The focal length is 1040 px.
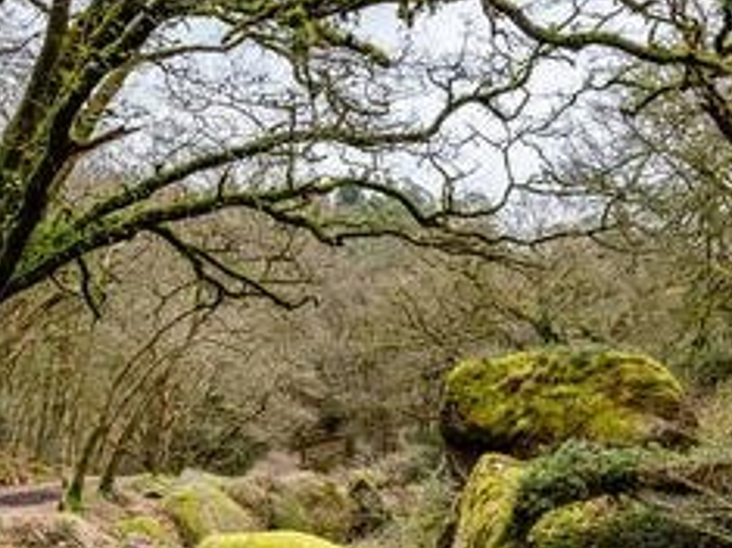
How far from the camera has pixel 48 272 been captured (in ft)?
24.9

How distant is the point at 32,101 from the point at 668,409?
12659mm

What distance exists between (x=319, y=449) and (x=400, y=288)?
1593cm

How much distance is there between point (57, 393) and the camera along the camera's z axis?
110ft

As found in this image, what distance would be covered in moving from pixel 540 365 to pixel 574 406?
1.37m

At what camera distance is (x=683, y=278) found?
16825 mm

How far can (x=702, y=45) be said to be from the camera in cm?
691

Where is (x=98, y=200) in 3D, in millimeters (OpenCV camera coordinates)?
(-2090, -574, 7916)

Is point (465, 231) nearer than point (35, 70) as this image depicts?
No

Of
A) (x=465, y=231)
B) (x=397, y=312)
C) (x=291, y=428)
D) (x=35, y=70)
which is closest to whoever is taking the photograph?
(x=35, y=70)

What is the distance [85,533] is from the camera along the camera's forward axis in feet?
59.2

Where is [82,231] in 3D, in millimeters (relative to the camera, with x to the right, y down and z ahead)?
(-2092, -312, 7473)

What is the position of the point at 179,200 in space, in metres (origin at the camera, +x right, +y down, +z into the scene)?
(-1.43, -0.56, 7.82)

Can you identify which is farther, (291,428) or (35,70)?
(291,428)

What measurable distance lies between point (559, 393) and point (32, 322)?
8953mm

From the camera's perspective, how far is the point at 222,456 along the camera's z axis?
38.5 metres

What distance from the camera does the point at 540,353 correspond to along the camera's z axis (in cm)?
1885

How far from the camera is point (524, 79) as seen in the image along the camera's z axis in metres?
7.16

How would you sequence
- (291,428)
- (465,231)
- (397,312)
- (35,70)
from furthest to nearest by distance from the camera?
(291,428) > (397,312) > (465,231) > (35,70)

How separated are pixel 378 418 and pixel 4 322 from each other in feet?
75.2

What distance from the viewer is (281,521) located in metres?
26.3

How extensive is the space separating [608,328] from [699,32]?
60.1ft
